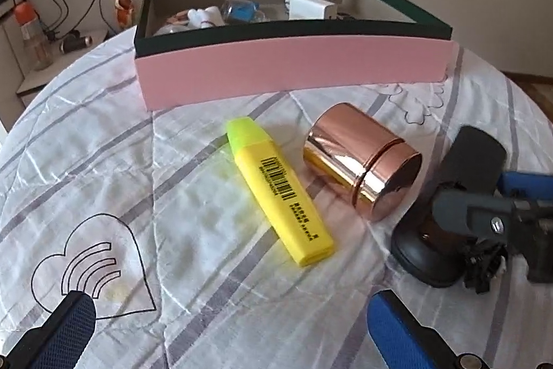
1. In the wrist camera's frame, what's the left/right, up/down and forward/back translation from the rose-gold can near x=359, y=156 to the yellow highlighter-shaped bottle near x=279, y=192?
a: 3.9 centimeters to the left; 1.7 centimeters down; 1.3 centimeters forward b: 3.9 centimeters to the right; 1.7 centimeters down; 1.3 centimeters forward
a
2. In this gripper camera view, is the yellow highlighter-shaped bottle too wide to fit between fingers that open to 1 centimeter?
a: No b: Yes
b
